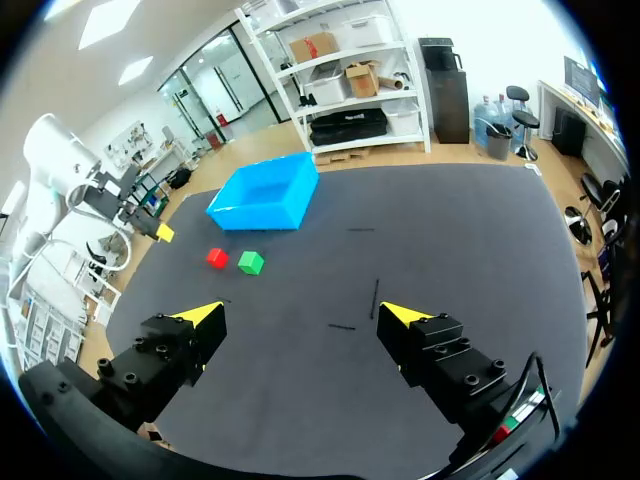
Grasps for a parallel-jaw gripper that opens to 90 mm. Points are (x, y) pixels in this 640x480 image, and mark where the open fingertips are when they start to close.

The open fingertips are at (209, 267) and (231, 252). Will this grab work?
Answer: Yes

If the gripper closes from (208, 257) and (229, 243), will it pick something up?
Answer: No

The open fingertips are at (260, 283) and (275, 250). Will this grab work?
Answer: No

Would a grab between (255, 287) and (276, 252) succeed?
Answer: No

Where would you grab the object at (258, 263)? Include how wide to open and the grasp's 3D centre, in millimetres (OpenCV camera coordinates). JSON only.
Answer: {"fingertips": [[246, 282], [259, 250]], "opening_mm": 68, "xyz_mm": [-101, 59, 375]}

